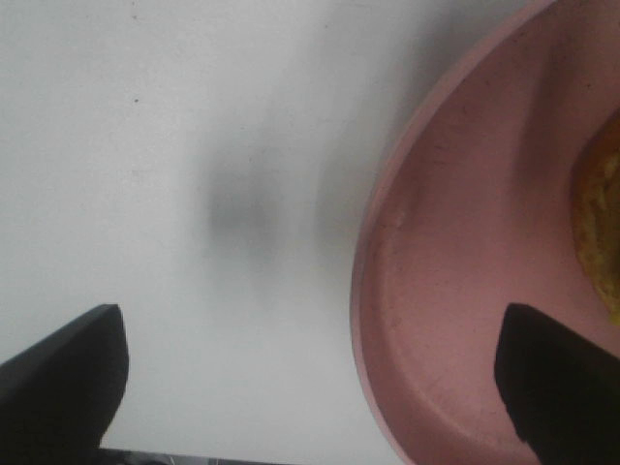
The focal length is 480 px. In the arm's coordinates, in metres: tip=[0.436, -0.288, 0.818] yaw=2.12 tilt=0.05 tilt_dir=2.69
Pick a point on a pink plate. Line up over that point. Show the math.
Pink plate: at (456, 290)
Going straight down, the gripper lands at: (300, 250)
Error right in the image ≈ 0.057 m
Error up in the image ≈ -0.015 m
Image right, in the arm's axes = (cos(yaw), sin(yaw)) = (cos(2.12), sin(2.12)) = (-0.522, 0.853)
Image up, in the arm's axes = (-sin(yaw), cos(yaw)) = (-0.853, -0.522)
Move = error right × image right + error up × image up = 0.057 × (-0.522, 0.853) + (-0.015) × (-0.853, -0.522) = (-0.017, 0.056) m
New position = tip + move = (0.436, -0.288) + (-0.017, 0.056) = (0.419, -0.232) m
Distance to move = √((-0.017)² + 0.056²) = 0.059 m
Lined up before the move (within 0.02 m)? 0.059 ≥ 0.02, so no
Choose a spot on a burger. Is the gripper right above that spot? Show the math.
Burger: at (602, 232)
Going straight down, the gripper lands at: (300, 250)
Error right in the image ≈ 0.098 m
Error up in the image ≈ 0.011 m
Image right, in the arm's axes = (cos(yaw), sin(yaw)) = (cos(2.12), sin(2.12)) = (-0.522, 0.853)
Image up, in the arm's axes = (-sin(yaw), cos(yaw)) = (-0.853, -0.522)
Move = error right × image right + error up × image up = 0.098 × (-0.522, 0.853) + 0.011 × (-0.853, -0.522) = (-0.061, 0.078) m
New position = tip + move = (0.436, -0.288) + (-0.061, 0.078) = (0.375, -0.210) m
Distance to move = √((-0.061)² + 0.078²) = 0.099 m
Lined up (within 0.02 m)? 0.099 ≥ 0.02, so no
